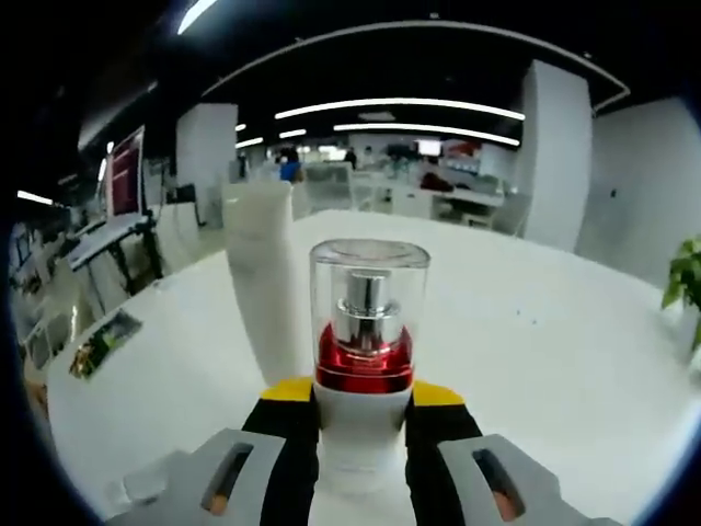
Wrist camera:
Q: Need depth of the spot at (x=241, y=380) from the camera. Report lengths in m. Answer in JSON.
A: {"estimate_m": 0.20}
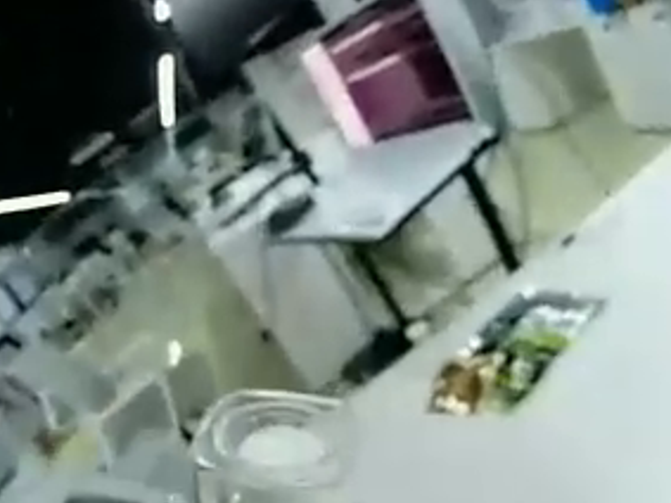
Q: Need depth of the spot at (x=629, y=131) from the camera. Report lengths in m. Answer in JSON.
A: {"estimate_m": 2.59}
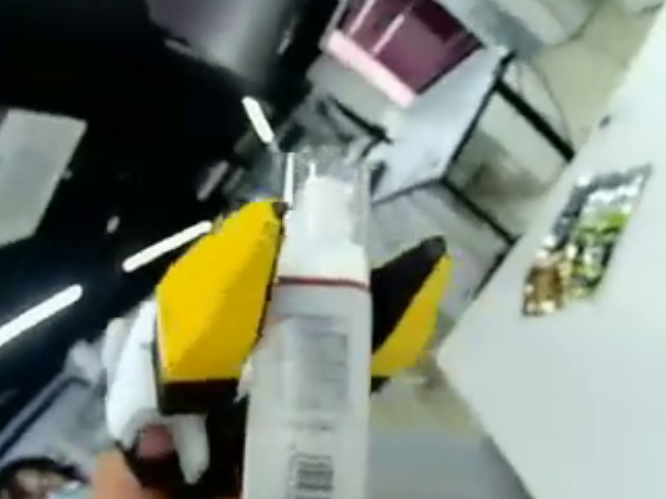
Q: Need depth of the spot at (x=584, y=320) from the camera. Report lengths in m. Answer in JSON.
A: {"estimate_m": 0.31}
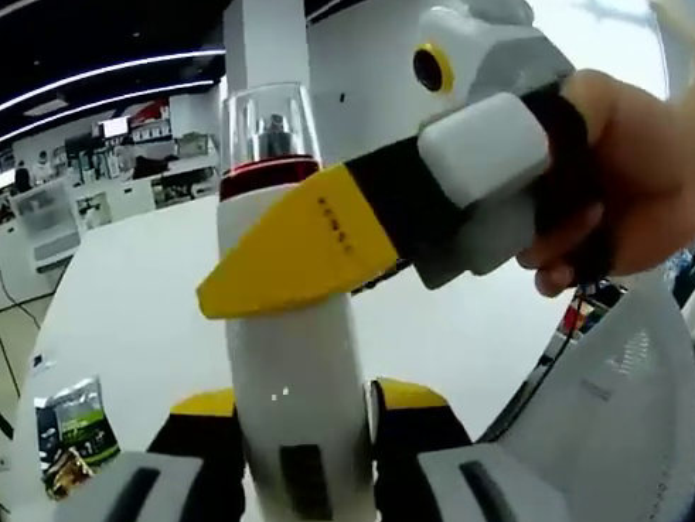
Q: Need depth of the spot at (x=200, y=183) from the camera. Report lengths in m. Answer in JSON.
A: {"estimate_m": 2.47}
